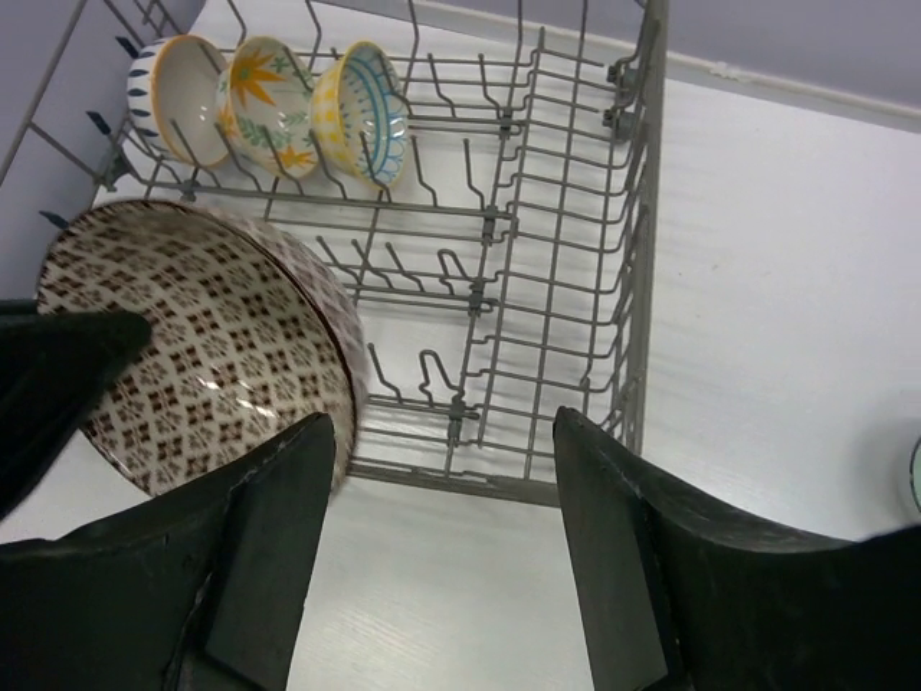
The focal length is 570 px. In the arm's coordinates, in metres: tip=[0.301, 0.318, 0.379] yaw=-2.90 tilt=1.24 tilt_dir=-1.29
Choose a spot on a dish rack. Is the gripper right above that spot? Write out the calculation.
Dish rack: at (497, 272)
Spot straight below the gripper: (508, 520)
Gap right in the image ≈ 0.001 m
Gap up in the image ≈ 0.200 m
Image right, in the arm's axes = (cos(yaw), sin(yaw)) = (cos(-2.90), sin(-2.90)) = (-0.971, -0.239)
Image up, in the arm's axes = (-sin(yaw), cos(yaw)) = (0.239, -0.971)
Move = gap right × image right + gap up × image up = 0.001 × (-0.971, -0.239) + 0.200 × (0.239, -0.971) = (0.047, -0.194) m
New position = tip + move = (0.301, 0.318) + (0.047, -0.194) = (0.348, 0.124) m
Distance to move = √(0.047² + (-0.194)²) = 0.200 m
Lined up (within 0.02 m)? 0.200 ≥ 0.02, so no
